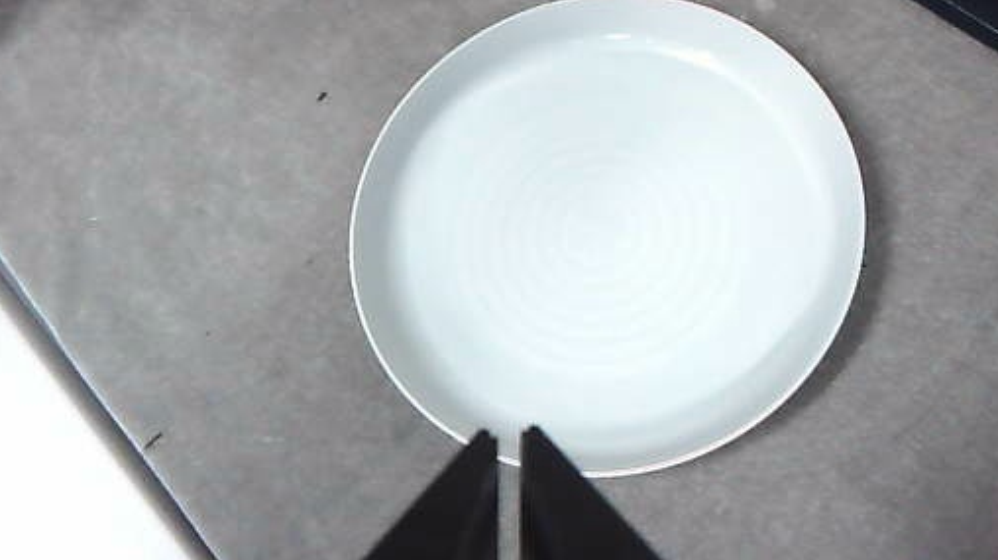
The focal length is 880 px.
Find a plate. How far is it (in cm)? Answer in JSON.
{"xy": [609, 217], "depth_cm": 33.3}
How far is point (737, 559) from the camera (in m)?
0.29
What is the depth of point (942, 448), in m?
0.28
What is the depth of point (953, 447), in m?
0.28
